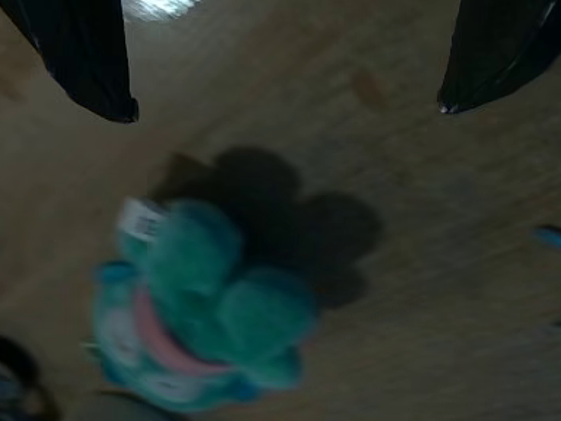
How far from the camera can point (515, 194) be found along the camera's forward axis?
0.598ft

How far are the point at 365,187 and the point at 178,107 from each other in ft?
0.217

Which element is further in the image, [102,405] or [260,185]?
[102,405]

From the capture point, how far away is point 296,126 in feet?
0.596

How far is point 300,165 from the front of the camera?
0.628ft

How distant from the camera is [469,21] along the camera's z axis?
10.1 cm

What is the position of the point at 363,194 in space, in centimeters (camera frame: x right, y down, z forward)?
(2.7, -0.5, 19.4)

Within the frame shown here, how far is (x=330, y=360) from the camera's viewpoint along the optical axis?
25.7cm

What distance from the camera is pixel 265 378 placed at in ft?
0.659

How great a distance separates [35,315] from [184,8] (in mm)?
190

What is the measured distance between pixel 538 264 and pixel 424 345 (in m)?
0.060

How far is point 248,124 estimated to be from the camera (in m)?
0.185

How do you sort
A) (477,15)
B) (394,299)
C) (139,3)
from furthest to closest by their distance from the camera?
(394,299)
(139,3)
(477,15)

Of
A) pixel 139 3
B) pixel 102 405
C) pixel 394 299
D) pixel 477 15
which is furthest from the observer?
pixel 102 405

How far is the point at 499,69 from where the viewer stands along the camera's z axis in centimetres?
8.9

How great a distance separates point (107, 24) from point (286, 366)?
0.142 meters

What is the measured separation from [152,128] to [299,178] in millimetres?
53

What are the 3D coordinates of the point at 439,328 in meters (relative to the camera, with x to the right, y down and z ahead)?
(0.060, 0.045, 0.228)

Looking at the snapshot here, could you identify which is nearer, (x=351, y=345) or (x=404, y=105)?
(x=404, y=105)

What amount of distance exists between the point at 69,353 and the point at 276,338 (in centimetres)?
16.5

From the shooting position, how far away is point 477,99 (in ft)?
0.326

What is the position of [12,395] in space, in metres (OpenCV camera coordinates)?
(-0.155, 0.107, 0.330)

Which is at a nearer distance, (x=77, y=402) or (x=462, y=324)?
(x=462, y=324)
